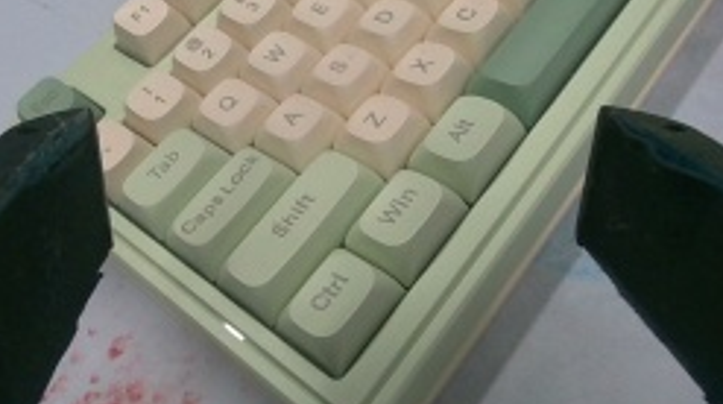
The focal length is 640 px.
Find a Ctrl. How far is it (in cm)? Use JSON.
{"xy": [332, 303], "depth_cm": 12.7}
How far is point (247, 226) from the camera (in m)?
0.146
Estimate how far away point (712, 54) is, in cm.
16.5
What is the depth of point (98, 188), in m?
0.099
